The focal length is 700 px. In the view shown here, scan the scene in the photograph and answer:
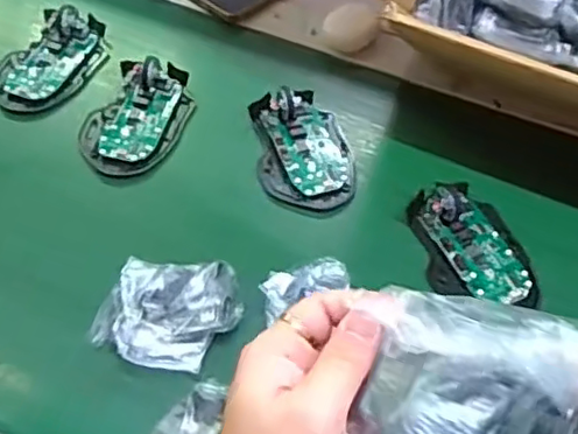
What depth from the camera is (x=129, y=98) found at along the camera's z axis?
562 millimetres

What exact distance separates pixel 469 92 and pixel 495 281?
19.1 centimetres

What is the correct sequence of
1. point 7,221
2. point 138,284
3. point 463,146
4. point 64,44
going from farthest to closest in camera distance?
point 7,221 > point 463,146 > point 64,44 > point 138,284

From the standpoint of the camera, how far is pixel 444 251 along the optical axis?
1.604 ft

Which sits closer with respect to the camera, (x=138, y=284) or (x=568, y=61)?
(x=138, y=284)

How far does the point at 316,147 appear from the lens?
1.776ft

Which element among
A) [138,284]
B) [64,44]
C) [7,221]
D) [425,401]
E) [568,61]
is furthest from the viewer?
[7,221]

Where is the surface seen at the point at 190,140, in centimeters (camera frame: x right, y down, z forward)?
(-14.5, -11.2, 102.8)

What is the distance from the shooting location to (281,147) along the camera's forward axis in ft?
1.76

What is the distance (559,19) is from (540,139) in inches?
9.33

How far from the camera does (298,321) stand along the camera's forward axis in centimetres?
34.4

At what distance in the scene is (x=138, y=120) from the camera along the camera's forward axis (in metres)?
0.55

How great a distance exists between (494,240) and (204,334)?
0.22 meters

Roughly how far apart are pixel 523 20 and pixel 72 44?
14.56 inches

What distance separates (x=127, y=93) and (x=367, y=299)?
1.051 ft

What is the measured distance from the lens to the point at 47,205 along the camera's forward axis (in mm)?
945

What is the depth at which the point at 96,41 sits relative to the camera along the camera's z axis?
1.992ft

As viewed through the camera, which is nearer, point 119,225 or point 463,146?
point 463,146

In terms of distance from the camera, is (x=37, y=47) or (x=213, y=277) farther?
(x=37, y=47)

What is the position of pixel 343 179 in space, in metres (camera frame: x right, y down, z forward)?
(0.041, -0.029, 0.526)

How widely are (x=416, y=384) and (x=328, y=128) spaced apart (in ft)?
0.95

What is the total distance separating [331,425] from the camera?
0.30m

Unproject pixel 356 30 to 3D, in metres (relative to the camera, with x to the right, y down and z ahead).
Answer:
(0.060, -0.166, 0.621)
